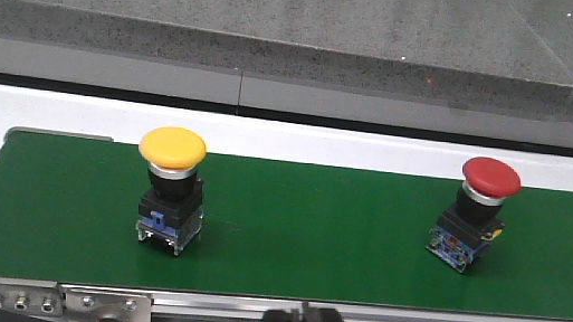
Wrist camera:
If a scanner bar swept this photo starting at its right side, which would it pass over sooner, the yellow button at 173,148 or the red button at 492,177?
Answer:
the red button
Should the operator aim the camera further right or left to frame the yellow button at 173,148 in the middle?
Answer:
left
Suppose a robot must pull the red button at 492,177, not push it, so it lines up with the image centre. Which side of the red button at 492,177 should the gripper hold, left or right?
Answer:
left
